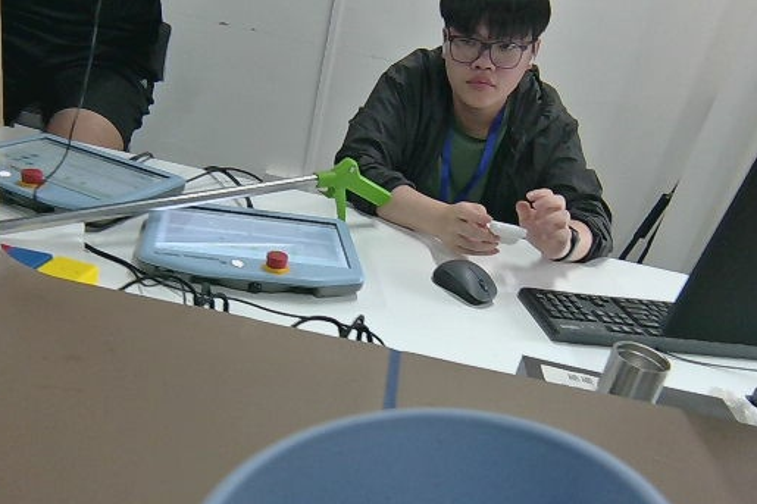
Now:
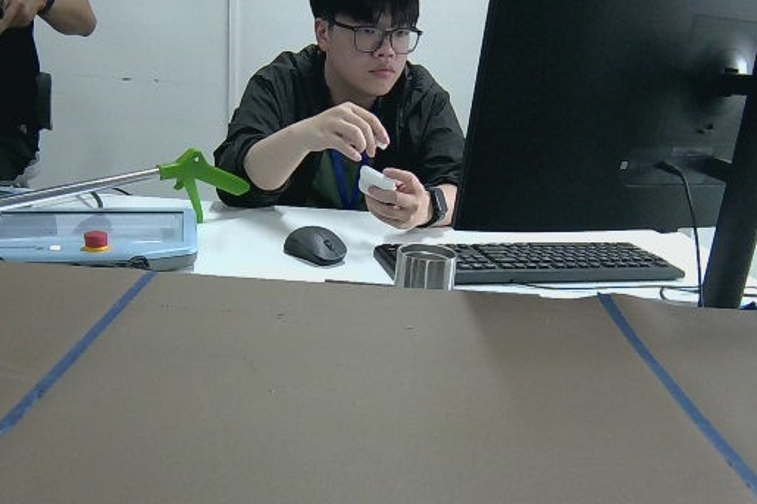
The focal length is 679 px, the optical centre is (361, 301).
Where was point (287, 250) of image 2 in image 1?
[437, 280]
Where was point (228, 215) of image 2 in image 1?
[362, 221]
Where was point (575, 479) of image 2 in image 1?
out of view
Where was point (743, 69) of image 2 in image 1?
out of view
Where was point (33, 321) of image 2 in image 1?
[321, 412]
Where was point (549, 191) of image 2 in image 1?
out of view
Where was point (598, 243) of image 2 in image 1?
hidden
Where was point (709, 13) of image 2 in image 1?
out of view
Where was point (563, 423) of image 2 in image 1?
out of view
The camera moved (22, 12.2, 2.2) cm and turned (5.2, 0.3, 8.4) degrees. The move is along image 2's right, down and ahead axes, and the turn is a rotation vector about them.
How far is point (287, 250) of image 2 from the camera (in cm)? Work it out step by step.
Match in image 1: (437, 280)
Lens distortion: small
With the camera's turn undone = (437, 280) rotated by (-5.2, -0.3, -8.4) degrees = (434, 331)
Disparity in x = 434 - 287 = 147 px
Pixels from centre = 434 - 361 = 73 px
Depth = (focal length * move right - pixels from centre * move ahead) / disparity = (679 * 22 - 73 * 2.2) / 147 = (14938 - 160.6) / 147 = 14777.4 / 147 = 100.5 cm
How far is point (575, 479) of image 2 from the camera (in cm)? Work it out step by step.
Match in image 1: out of view, so can't triangulate
Depth by eye ~ 35.4 cm
